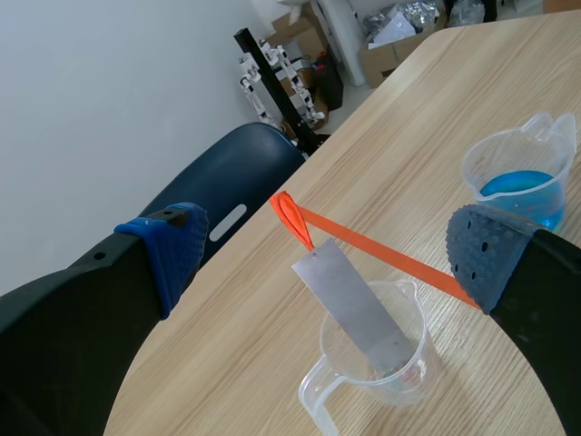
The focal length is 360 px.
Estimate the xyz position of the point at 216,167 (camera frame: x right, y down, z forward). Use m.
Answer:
(-0.169, -0.125, 0.784)

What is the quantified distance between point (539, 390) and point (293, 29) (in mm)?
2527

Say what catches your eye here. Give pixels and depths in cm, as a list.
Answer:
- strip cup (382, 360): 34.6 cm

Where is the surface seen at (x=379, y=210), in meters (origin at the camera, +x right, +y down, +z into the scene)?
(0.122, -0.020, 0.512)

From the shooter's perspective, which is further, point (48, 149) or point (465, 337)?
point (48, 149)

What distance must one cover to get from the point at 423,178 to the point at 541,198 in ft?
0.655

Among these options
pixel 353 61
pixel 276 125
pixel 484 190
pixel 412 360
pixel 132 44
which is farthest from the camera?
pixel 353 61

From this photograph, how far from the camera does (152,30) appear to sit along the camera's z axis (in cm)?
140.4

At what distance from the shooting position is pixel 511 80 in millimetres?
554

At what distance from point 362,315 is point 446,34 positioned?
704 millimetres

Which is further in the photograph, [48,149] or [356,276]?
[48,149]

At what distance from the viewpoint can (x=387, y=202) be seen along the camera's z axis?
1.688ft

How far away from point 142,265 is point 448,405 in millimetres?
316

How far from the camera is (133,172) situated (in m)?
1.213

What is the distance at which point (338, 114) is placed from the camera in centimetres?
238.4

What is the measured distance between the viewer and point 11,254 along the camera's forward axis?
2.801 ft

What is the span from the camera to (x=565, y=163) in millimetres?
329

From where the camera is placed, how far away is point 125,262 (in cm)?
8.5
